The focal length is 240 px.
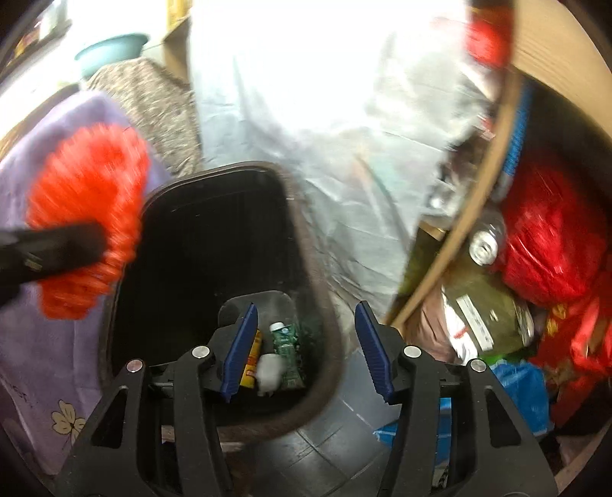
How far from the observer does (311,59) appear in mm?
201

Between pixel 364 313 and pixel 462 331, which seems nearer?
pixel 364 313

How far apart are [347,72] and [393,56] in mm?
50

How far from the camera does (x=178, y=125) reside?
0.724m

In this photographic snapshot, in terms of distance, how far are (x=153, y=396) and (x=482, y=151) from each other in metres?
0.297

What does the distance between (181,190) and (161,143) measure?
668 mm

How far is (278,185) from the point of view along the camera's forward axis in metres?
0.265

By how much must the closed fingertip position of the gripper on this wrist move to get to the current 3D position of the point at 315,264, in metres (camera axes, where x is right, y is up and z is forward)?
(0.006, 0.023, 0.057)

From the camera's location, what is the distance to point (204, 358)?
0.226 feet

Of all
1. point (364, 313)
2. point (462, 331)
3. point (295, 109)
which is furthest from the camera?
point (462, 331)

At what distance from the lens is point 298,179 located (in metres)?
0.296

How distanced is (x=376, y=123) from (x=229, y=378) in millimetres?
223

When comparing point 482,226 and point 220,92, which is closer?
point 482,226

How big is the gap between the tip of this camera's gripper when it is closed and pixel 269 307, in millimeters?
360

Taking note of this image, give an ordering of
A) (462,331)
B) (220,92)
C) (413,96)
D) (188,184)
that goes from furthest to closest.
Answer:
(220,92) → (462,331) → (188,184) → (413,96)

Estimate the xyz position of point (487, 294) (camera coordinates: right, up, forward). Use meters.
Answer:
(0.298, -0.077, 0.299)

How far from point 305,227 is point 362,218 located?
0.270 ft

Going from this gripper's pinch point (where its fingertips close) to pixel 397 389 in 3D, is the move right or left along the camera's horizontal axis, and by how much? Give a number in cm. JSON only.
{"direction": "right", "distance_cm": 2.8}

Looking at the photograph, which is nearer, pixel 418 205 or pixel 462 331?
pixel 418 205

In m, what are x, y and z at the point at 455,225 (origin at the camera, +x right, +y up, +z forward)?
(0.186, 0.027, 0.250)

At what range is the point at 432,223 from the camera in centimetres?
25.6

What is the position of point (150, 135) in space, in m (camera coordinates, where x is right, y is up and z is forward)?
(-0.580, 0.417, 0.664)

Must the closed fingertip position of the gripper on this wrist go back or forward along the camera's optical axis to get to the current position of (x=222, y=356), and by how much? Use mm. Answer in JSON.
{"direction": "back", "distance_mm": 54}

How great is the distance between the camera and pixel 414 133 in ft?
0.600

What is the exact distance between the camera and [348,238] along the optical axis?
291 mm

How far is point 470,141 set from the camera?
173mm

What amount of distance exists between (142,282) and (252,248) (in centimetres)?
19.3
